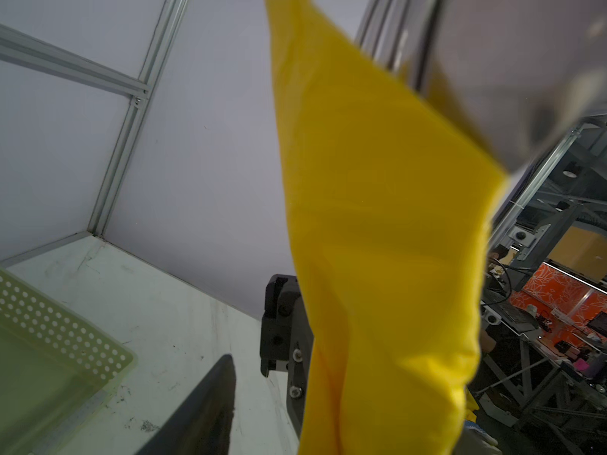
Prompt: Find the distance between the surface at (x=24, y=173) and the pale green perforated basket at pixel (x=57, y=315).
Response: 26.2 centimeters

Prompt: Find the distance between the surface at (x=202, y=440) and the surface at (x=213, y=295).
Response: 81.7 centimeters

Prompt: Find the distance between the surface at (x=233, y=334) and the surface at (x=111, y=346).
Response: 28.7 centimeters

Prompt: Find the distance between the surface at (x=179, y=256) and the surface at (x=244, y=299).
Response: 23.1 centimeters

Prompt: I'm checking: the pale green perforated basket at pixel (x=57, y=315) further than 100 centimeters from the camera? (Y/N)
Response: N

